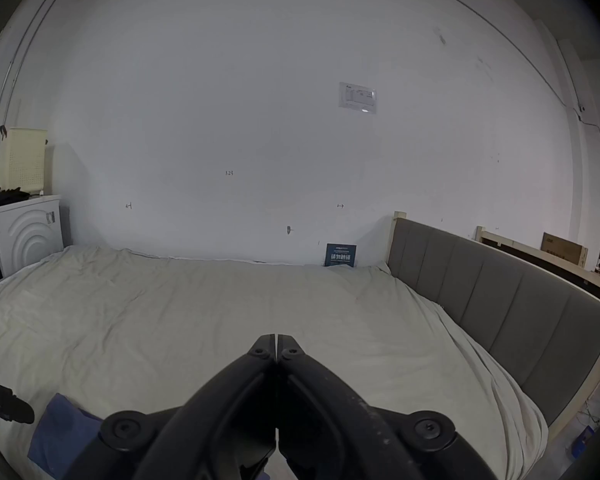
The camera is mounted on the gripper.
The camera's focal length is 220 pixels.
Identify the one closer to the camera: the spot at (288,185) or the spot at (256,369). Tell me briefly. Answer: It's the spot at (256,369).
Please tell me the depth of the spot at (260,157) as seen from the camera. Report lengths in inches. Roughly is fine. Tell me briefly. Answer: The spot at (260,157) sits about 42 in away.
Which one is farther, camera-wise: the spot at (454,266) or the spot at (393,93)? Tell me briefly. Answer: The spot at (393,93), it's more distant.
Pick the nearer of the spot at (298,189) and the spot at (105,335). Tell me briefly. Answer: Going with the spot at (105,335).
